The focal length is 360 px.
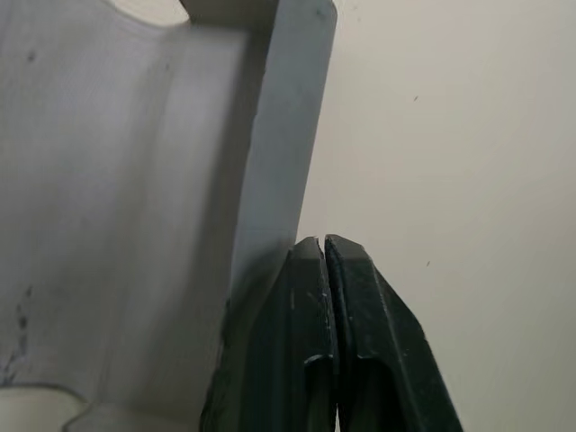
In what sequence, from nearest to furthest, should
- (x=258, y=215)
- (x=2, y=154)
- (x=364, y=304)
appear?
(x=364, y=304) → (x=258, y=215) → (x=2, y=154)

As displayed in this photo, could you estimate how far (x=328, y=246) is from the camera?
0.08 metres

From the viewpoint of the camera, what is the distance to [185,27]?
13.9 cm

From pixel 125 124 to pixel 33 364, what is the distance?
8.7 centimetres

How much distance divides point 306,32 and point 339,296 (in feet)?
0.25

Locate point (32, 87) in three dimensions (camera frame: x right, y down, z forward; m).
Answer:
(-0.093, -0.047, 0.128)

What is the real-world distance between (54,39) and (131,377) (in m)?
0.12

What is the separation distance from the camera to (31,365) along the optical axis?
0.372 ft

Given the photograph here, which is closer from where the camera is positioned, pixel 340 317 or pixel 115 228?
pixel 340 317

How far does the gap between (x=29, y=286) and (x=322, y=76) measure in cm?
11.9

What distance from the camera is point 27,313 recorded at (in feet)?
0.39

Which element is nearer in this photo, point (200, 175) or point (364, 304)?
point (364, 304)

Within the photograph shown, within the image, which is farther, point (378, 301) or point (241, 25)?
point (241, 25)

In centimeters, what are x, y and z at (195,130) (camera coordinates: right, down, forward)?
(-3.4, -3.2, 12.9)

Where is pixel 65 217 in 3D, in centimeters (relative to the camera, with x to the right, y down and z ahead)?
(-8.0, 0.0, 12.6)

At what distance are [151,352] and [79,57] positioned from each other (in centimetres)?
11.2

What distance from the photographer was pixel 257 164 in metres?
0.10

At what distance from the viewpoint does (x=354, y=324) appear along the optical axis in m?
0.06

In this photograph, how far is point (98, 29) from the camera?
0.444 ft

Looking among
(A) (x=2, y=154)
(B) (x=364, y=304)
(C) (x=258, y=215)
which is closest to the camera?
(B) (x=364, y=304)

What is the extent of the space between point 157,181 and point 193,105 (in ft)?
0.10

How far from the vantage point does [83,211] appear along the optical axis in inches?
4.97

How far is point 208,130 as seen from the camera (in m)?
0.13
